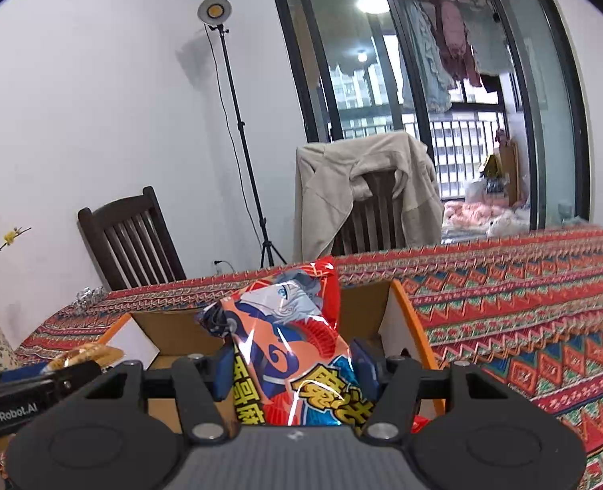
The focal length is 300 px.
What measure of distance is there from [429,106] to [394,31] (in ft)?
2.219

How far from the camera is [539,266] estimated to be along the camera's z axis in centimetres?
36.4

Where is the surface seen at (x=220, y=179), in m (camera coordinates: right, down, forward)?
(-0.508, -0.421, 1.804)

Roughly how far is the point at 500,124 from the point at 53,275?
14.258ft

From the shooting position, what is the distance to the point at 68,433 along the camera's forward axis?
3.8 cm

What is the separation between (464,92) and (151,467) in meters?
3.980

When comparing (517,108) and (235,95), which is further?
(517,108)

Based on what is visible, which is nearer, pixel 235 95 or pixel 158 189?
pixel 158 189

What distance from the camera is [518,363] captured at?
213mm

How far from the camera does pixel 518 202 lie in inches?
113.50

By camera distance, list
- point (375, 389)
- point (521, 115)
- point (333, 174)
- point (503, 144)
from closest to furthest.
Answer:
point (375, 389) → point (333, 174) → point (521, 115) → point (503, 144)

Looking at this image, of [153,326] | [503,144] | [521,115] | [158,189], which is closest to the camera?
[153,326]

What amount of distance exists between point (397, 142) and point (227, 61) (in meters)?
1.072

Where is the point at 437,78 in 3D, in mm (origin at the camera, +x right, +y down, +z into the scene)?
(1079, -1361, 1928)

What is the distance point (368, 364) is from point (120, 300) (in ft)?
2.114

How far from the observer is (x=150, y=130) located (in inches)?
43.97

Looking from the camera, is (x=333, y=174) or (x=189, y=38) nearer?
(x=333, y=174)

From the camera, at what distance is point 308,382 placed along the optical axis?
0.115 metres

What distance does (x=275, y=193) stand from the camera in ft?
5.708

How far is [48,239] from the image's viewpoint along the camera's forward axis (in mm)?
577

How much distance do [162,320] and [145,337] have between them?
0.134ft

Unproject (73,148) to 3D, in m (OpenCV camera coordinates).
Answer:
(-0.699, -0.320, 0.686)

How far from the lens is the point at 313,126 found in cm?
177.2
